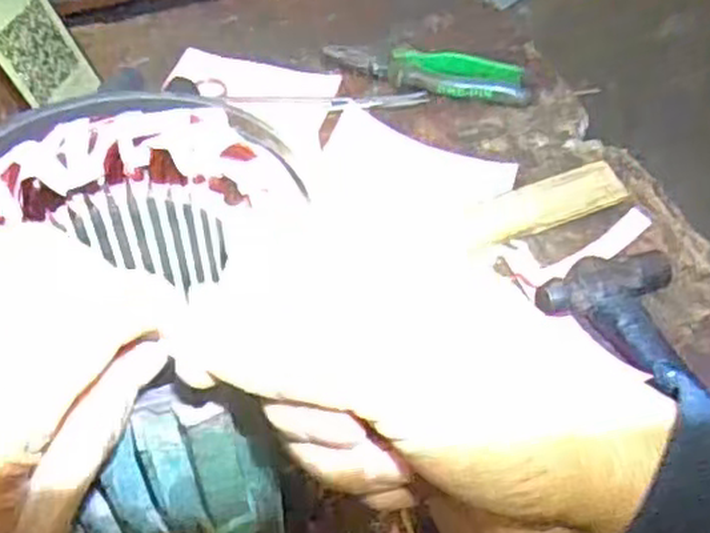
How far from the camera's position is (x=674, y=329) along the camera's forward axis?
0.581 m

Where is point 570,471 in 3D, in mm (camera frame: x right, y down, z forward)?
(55, 52, 201)

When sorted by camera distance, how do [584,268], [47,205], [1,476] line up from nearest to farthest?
1. [1,476]
2. [47,205]
3. [584,268]

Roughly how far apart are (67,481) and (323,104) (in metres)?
0.558

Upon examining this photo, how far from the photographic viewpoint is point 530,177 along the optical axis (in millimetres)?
668

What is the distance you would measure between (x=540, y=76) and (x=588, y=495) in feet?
1.993

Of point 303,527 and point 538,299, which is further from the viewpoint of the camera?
point 538,299

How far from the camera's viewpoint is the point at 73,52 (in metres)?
0.617

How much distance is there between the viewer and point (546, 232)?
63.5 cm

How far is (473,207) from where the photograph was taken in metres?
0.645

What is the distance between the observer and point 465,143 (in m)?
0.705

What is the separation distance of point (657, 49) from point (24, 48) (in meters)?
1.651

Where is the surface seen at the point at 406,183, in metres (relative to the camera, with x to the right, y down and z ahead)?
(0.044, -0.070, 0.666)

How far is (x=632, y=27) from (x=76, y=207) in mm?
1901

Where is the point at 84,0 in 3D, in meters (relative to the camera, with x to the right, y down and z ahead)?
(-0.570, -0.562, 1.711)

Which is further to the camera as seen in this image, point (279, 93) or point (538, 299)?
point (279, 93)

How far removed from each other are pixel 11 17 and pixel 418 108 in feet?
1.114

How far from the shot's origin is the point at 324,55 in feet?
2.548

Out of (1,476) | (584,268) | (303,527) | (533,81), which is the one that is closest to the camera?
(1,476)

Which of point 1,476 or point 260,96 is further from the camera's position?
point 260,96

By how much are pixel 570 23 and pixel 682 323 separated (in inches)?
64.44

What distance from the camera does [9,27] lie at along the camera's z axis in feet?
1.858

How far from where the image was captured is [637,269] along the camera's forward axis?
1.870ft
